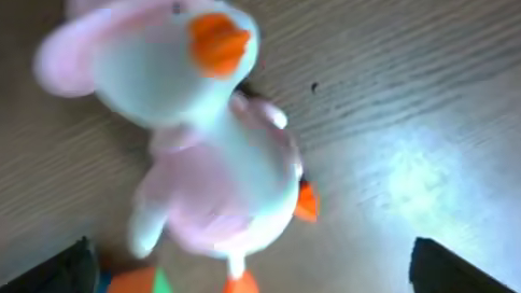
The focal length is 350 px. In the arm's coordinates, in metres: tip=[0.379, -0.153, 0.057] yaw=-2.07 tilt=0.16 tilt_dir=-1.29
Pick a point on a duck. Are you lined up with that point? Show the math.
Duck: pixel (206, 144)
Where the gripper would land: (240, 232)
Gap right in the image ≈ -0.010 m
Gap up in the image ≈ 0.026 m
Image right, in the arm's axes = (cos(yaw), sin(yaw)) = (cos(-2.07), sin(-2.07)) = (-0.479, -0.878)
Image up, in the arm's axes = (-sin(yaw), cos(yaw)) = (0.878, -0.479)
Move = gap right × image right + gap up × image up = -0.010 × (-0.479, -0.878) + 0.026 × (0.878, -0.479) = (0.028, -0.004) m
Target = tip + move = (0.379, -0.153) + (0.028, -0.004) = (0.407, -0.157) m
Length of the move = √(0.028² + (-0.004)²) = 0.028 m
Lined up (within 0.02 m)? 0.028 ≥ 0.02, so no
